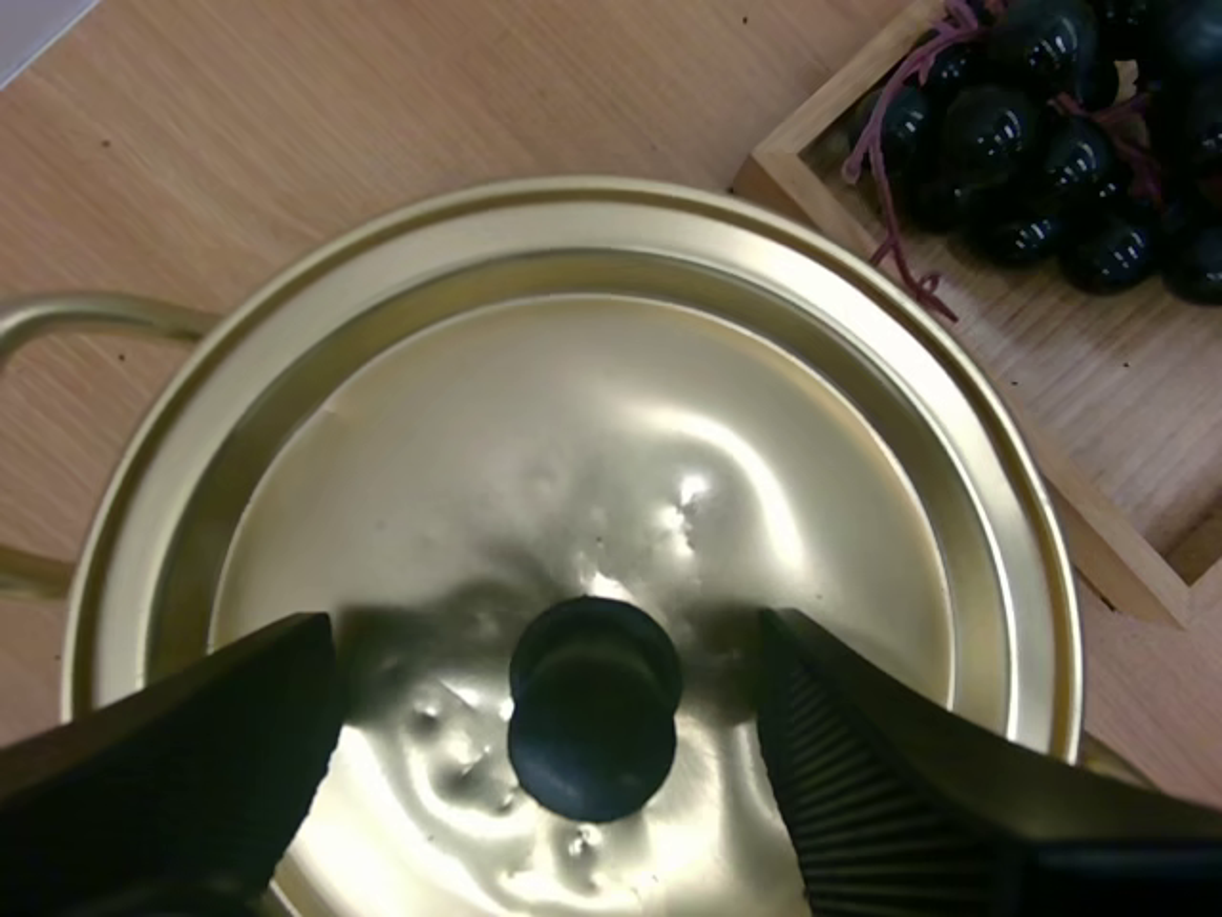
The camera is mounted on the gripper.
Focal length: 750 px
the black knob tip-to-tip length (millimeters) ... 34
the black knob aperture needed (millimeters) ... 22
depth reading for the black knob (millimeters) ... 97
